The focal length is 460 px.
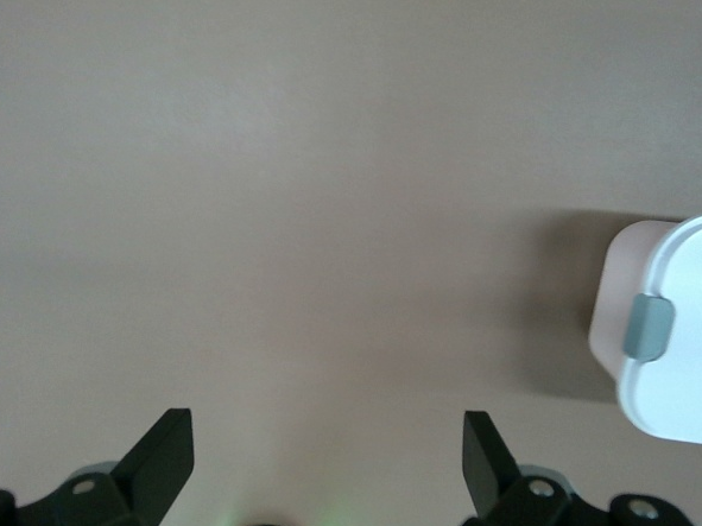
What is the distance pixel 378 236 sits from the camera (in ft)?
1.959

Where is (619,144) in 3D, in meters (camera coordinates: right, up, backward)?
(0.330, 0.146, -0.557)

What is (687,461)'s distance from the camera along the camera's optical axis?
639 mm

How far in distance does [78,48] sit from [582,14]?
60.9 centimetres

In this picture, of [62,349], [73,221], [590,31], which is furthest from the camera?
[62,349]

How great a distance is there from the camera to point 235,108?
573 millimetres

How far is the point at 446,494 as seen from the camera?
670mm

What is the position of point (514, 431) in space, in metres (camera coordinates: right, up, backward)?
(0.231, -0.238, -0.644)

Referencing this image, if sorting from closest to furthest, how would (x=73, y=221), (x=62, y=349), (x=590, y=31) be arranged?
(x=590, y=31), (x=73, y=221), (x=62, y=349)

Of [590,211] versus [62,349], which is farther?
[62,349]

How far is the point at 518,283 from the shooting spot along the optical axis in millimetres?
600

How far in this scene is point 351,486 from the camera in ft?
2.218

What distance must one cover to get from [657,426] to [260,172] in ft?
1.740

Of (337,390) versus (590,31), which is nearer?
(590,31)

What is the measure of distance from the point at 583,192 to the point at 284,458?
55.0cm

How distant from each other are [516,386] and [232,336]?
0.397m

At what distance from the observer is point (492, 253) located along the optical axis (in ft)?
1.948

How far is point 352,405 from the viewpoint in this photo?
64.9 cm

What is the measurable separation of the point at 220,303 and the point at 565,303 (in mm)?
462

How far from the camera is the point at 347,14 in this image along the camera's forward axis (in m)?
0.544

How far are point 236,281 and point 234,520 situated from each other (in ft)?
1.239

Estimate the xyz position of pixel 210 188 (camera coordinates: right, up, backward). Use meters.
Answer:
(-0.181, 0.097, -0.595)

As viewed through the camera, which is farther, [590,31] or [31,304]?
[31,304]
